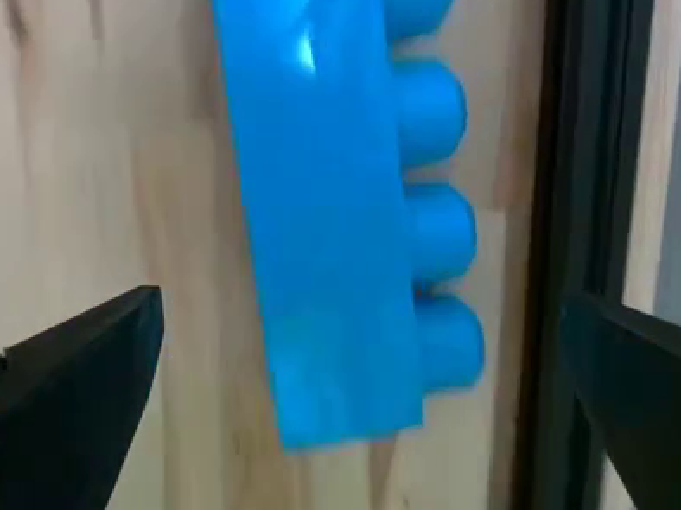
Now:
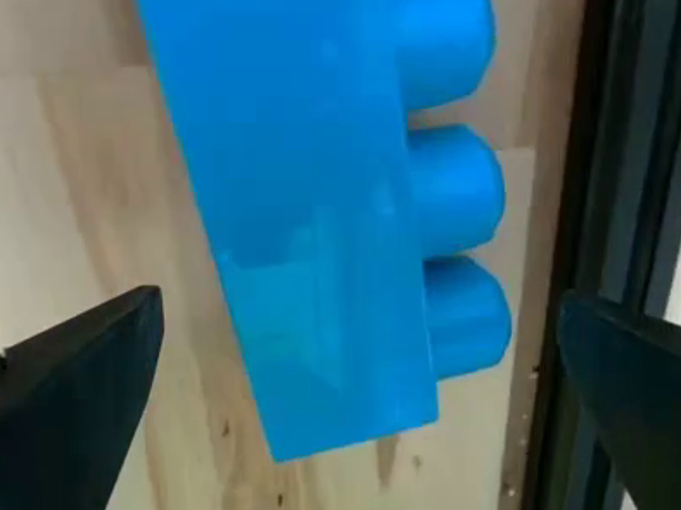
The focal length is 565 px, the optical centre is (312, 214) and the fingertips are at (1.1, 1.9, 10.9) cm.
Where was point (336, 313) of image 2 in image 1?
[341, 318]
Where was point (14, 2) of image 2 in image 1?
[125, 73]
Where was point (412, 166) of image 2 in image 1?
[405, 210]
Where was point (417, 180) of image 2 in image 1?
[409, 221]
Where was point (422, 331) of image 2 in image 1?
[410, 342]
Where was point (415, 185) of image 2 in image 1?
[407, 224]
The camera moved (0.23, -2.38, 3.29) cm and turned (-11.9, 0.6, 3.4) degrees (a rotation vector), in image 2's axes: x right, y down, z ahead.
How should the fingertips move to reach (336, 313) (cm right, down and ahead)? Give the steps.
In image 1: (341, 318)
Lens distortion: small
Corrected for the turn = (341, 318) rotated by (11.9, -0.6, -3.4) degrees = (337, 198)
Disparity in y = 198 - 313 = -115 px
Pixels from centre = 198 - 214 = -16 px
Depth = (focal length * move down - pixels from centre * move ahead) / disparity = (565 * (-2.38) - (-16) * 3.29) / (-115) = (-1344.7 - (-52.64)) / (-115) = -1292.06 / (-115) = 11.2 cm
Right of the camera = (x - centre x) * depth / focal length = (336 - 312) * 11.2 / 565 = 0.5 cm
Down from the camera = (y - centre y) * depth / focal length = (313 - 214) * 11.2 / 565 = 2.0 cm
Offset = (right, down, depth) - fingertips = (0.5, 2.0, 11.2) - (1.1, 1.9, 10.9) = (-0.6, 0.1, 0.3) cm
Between the fingers? yes
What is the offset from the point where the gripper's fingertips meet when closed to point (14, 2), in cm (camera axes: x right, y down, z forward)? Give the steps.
In image 1: (125, 73)
Lens distortion: small
Corrected for the turn = (125, 73) rotated by (11.9, -0.6, -3.4) degrees = (91, -48)
Disparity in x = 91 - 14 = 77 px
Pixels from centre = 91 - 312 = -221 px
Depth = (focal length * move right - pixels from centre * move ahead) / disparity = (565 * 0.23 - (-221) * 3.29) / 77 = (129.95 - (-727.09)) / 77 = 857.04 / 77 = 11.1 cm
Right of the camera = (x - centre x) * depth / focal length = (14 - 312) * 11.1 / 565 = -5.9 cm
Down from the camera = (y - centre y) * depth / focal length = (2 - 214) * 11.1 / 565 = -4.2 cm
Offset = (right, down, depth) - fingertips = (-5.9, -4.2, 11.1) - (1.1, 1.9, 10.9) = (-7.0, -6.1, 0.2) cm
Between the fingers? no
